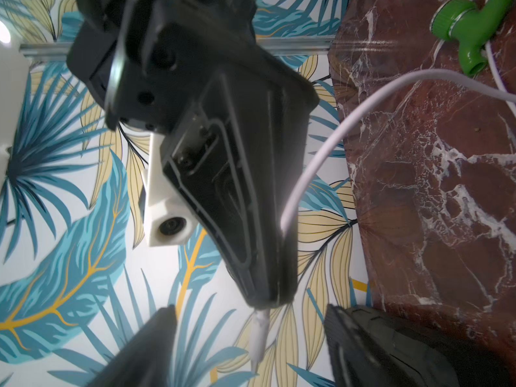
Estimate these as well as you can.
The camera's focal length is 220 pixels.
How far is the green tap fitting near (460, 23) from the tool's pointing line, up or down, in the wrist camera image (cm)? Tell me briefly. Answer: 13.8 cm up relative to the gripper axis.
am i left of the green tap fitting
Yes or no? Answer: yes
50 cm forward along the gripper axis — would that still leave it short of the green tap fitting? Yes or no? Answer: no
